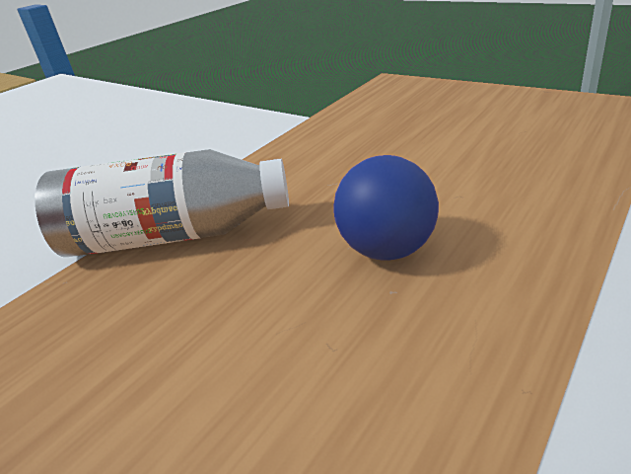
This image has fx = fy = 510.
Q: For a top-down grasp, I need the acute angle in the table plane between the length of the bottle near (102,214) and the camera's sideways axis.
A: approx. 4°
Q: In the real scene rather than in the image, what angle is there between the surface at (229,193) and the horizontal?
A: approx. 69°
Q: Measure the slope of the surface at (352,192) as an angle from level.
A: approx. 49°
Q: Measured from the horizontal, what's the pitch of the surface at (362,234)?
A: approx. 90°
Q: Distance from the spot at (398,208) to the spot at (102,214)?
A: approx. 16.7 cm
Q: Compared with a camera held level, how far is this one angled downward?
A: approx. 34°
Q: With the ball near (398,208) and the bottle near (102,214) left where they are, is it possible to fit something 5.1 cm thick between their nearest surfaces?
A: no
